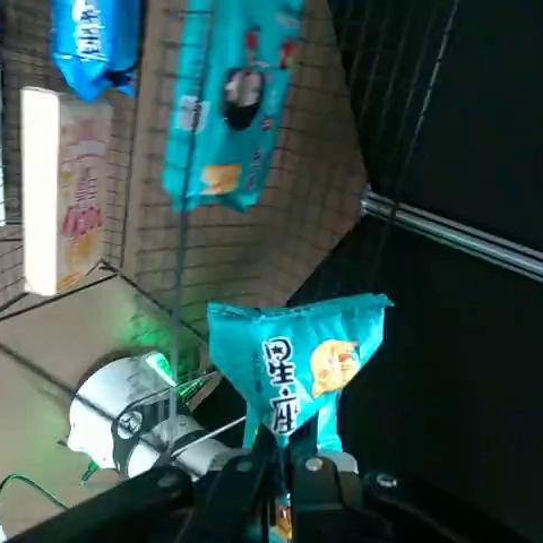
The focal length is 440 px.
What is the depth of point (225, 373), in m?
0.13
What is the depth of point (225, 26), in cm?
17.9
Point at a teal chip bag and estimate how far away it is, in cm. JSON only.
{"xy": [290, 361], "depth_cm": 12.4}
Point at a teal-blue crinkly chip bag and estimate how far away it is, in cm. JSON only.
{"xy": [238, 51], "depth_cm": 18.8}
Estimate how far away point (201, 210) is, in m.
0.69
